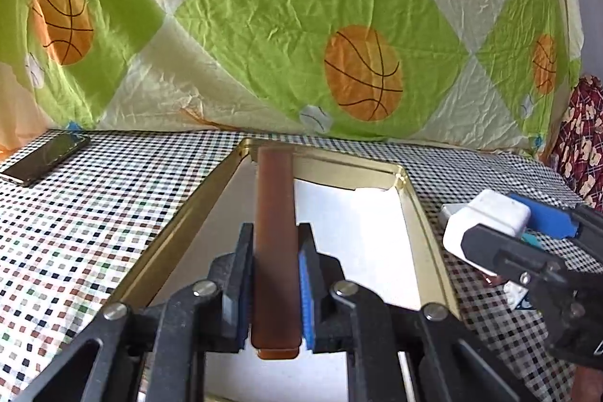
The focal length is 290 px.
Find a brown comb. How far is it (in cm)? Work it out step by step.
Location: (275, 214)
Edges: (253, 251), (298, 252)
Size in the image = sqrt((298 - 253)^2 + (252 - 251)^2) = 45 px
Physical size: about 1.6 cm
Distance = focal length * physical size / size in the image = 290 * 1.6 / 45 = 10.3 cm
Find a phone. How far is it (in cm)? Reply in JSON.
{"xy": [45, 159], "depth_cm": 32.4}
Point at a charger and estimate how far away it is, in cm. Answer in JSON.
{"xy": [487, 219], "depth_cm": 11.0}
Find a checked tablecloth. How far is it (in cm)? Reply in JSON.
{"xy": [45, 262], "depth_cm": 18.1}
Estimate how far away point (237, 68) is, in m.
0.435
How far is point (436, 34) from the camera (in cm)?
43.0
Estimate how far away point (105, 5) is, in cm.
34.8
